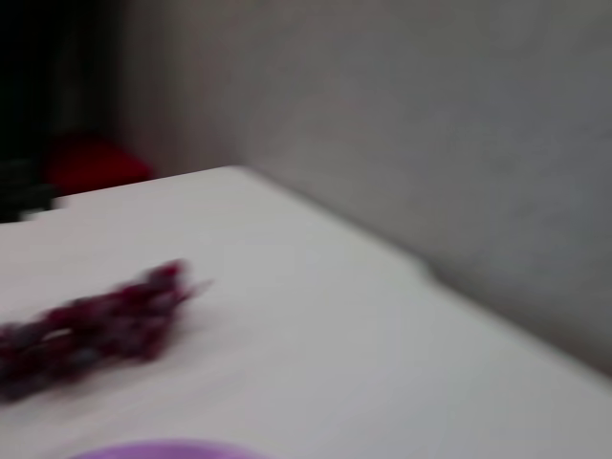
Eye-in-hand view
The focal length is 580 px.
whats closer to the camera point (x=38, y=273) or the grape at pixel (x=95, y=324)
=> The grape at pixel (x=95, y=324), it seems.
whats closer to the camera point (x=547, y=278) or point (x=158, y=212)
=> Point (x=547, y=278), it seems.
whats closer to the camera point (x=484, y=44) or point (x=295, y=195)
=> Point (x=484, y=44), it seems.
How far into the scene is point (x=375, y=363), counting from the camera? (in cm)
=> I'd estimate 49.1 cm.
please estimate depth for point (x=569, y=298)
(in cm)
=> Somewhere near 53.6 cm.
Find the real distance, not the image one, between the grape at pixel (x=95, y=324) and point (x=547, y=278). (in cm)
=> ~40.4 cm
